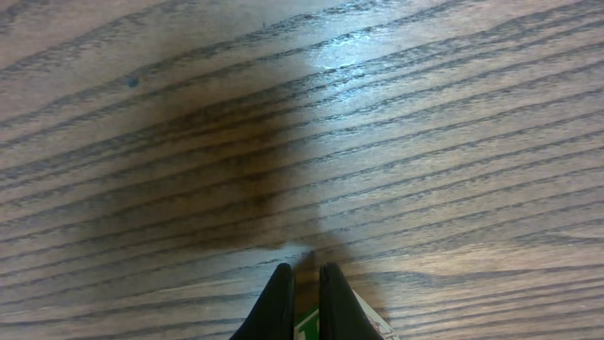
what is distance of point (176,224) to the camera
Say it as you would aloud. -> Ten centimetres
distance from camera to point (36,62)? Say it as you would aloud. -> Nine centimetres
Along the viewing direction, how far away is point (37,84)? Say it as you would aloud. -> Nine centimetres
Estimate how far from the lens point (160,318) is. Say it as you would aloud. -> Eleven centimetres
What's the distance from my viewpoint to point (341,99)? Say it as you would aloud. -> Ten centimetres
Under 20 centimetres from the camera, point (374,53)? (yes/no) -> Yes
